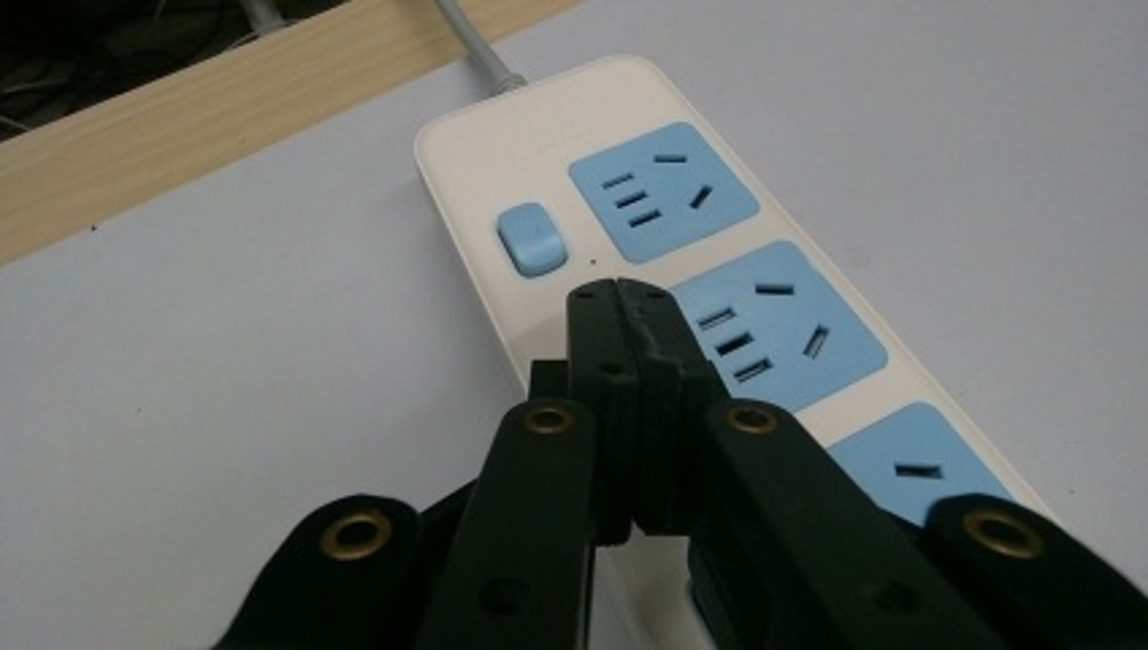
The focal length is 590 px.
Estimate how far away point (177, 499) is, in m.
0.138
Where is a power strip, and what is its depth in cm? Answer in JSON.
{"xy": [591, 185], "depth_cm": 13.9}
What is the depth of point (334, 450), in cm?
14.2
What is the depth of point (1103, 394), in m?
0.137
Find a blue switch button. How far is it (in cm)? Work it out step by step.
Position in the image: (529, 234)
Edge pixels: (506, 251), (552, 228)
Size in the image = √((552 − 506)² + (251 − 228)²) = 51 px
Real size ≈ 1.1 cm
Depth = focal length × real size ÷ size in the image = 590 × 1.1 ÷ 51 = 12.7 cm
